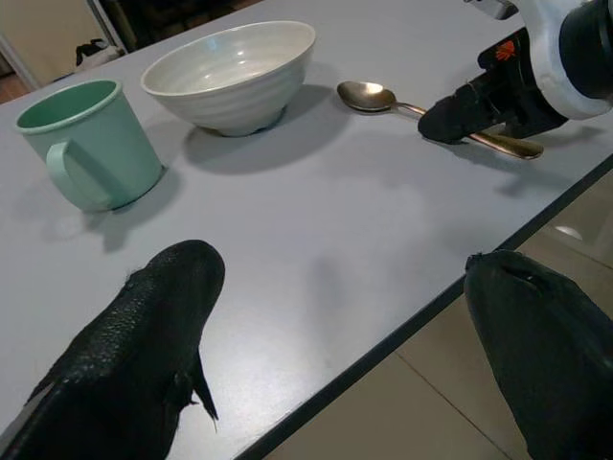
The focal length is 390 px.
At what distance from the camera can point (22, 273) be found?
0.914ft

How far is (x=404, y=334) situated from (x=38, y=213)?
319 millimetres

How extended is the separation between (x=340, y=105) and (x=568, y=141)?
0.18 m

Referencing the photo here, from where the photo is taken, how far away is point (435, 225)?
234 millimetres

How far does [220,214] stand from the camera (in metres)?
0.28

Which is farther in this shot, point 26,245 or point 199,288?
point 26,245

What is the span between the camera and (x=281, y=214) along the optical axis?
10.59 inches

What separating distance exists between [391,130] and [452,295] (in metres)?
0.16

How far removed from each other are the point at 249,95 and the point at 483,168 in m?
0.18

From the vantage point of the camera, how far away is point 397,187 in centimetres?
26.4

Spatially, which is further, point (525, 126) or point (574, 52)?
point (525, 126)

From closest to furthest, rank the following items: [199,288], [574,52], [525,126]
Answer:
1. [199,288]
2. [574,52]
3. [525,126]

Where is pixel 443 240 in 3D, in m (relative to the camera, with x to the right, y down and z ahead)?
(0.078, 0.004, 0.225)

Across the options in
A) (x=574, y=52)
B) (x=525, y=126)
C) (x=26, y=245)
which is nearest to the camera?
(x=574, y=52)

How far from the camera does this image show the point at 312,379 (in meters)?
0.18

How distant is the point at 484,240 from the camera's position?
0.717 ft

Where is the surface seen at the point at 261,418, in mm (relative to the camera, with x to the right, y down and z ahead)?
(-21, 84, 175)

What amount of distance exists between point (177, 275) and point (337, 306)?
0.14 metres

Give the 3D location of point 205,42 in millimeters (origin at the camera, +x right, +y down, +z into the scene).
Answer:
(-105, -191, 388)

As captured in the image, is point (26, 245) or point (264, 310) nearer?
point (264, 310)

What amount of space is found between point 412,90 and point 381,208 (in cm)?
15.6

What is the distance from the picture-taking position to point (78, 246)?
28.8 centimetres

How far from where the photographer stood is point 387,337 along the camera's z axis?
7.48 inches
